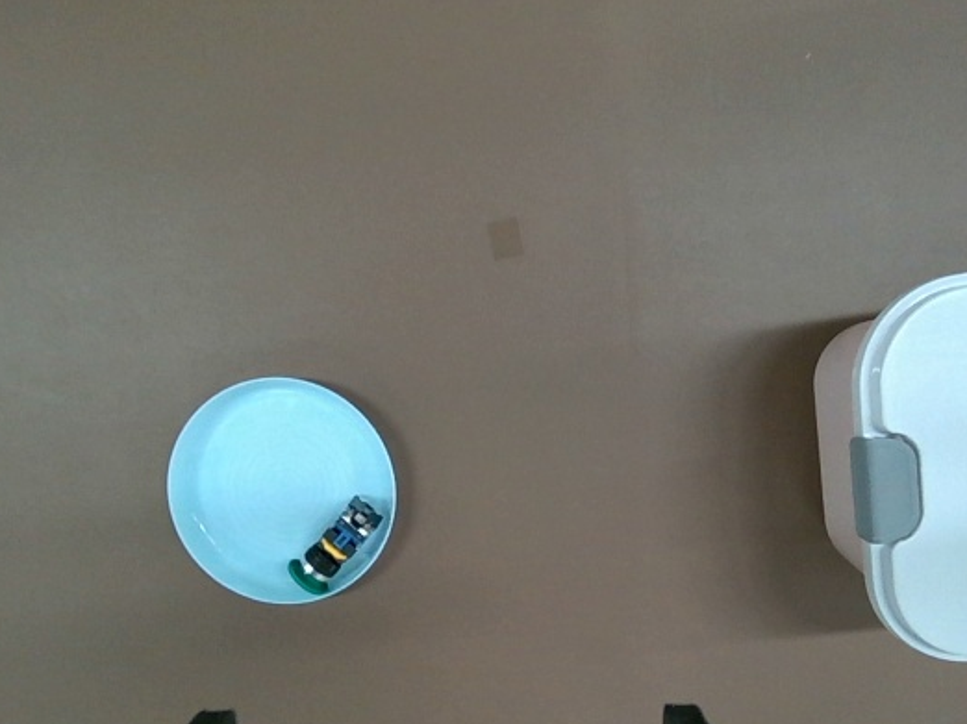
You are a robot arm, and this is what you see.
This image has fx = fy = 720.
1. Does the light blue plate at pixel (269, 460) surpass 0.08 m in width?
Yes.
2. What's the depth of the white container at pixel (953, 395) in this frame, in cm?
41
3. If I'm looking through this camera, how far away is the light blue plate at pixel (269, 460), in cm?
59
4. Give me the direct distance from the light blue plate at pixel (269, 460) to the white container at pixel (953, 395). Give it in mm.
485
